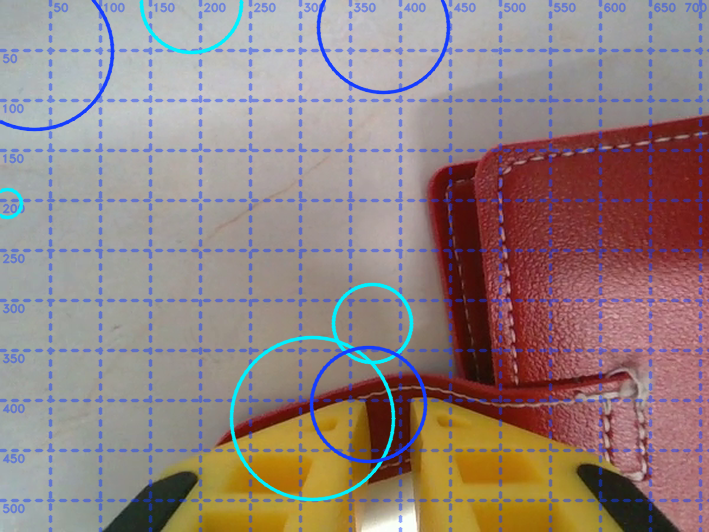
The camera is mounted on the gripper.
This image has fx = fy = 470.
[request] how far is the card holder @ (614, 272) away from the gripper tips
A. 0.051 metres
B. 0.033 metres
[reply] A. 0.051 metres
